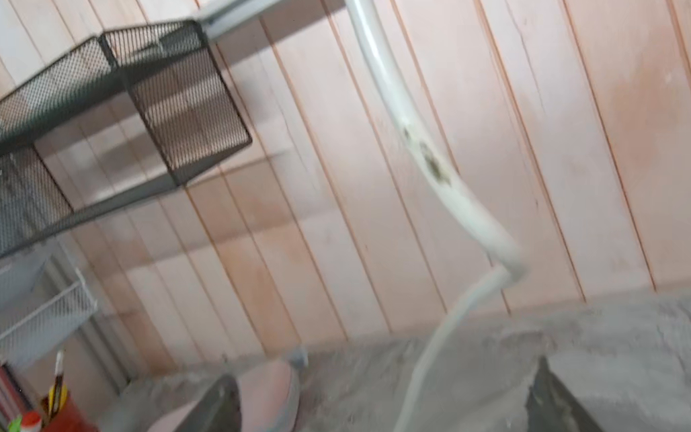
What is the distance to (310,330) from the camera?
627mm

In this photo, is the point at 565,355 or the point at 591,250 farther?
the point at 591,250

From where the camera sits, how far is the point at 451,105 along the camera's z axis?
427mm

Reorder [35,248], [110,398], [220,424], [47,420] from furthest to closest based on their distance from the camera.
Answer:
[110,398] > [35,248] > [47,420] > [220,424]

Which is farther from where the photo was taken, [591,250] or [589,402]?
[591,250]

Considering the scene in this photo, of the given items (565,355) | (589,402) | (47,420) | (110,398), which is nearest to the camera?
(589,402)

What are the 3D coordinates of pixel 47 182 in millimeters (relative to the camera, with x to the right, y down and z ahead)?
(-393, -48, 644)

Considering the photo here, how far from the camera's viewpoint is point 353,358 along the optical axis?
1.752 ft

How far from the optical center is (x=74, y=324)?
2.179 ft

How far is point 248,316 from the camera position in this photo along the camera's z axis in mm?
664

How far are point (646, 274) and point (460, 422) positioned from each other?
0.712 feet

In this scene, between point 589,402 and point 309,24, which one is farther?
point 309,24

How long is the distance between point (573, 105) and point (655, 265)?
162mm

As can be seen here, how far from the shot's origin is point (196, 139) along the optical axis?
56.6 centimetres

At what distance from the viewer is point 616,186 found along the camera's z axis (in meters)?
0.391

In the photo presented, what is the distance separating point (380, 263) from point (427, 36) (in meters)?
0.251

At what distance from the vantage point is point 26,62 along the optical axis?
2.016 ft

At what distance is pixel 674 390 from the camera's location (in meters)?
0.317

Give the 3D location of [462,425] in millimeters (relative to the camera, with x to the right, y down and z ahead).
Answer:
(98, 156, 388)

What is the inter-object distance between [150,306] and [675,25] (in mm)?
743

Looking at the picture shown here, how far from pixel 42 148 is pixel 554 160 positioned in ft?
2.221

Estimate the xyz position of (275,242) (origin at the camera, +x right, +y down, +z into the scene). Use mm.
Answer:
(-85, 26, 593)

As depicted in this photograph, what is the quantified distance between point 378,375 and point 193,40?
364 mm
